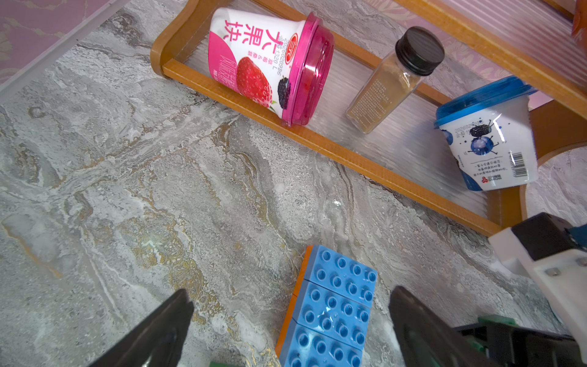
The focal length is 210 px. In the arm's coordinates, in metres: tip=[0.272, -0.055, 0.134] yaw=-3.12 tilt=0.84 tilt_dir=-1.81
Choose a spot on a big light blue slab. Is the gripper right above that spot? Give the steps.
Big light blue slab: pixel (333, 304)
Going straight down, the gripper lands at: (258, 275)
Error right in the picture ≈ 0.062 m
Error up in the picture ≈ -0.021 m
Picture right, in the arm's axes = (cos(yaw), sin(yaw)) = (cos(-3.12), sin(-3.12)) = (-1.000, -0.022)
Picture up, in the arm's axes = (-sin(yaw), cos(yaw)) = (0.022, -1.000)
Move = error right × picture right + error up × picture up = 0.062 × (-1.000, -0.022) + (-0.021) × (0.022, -1.000) = (-0.062, 0.020) m
Goal = tip + move = (0.272, -0.055) + (-0.062, 0.020) = (0.210, -0.035) m
Length of the move = √((-0.062)² + 0.020²) = 0.065 m
Lined up (within 0.02 m)? 0.065 ≥ 0.02, so no
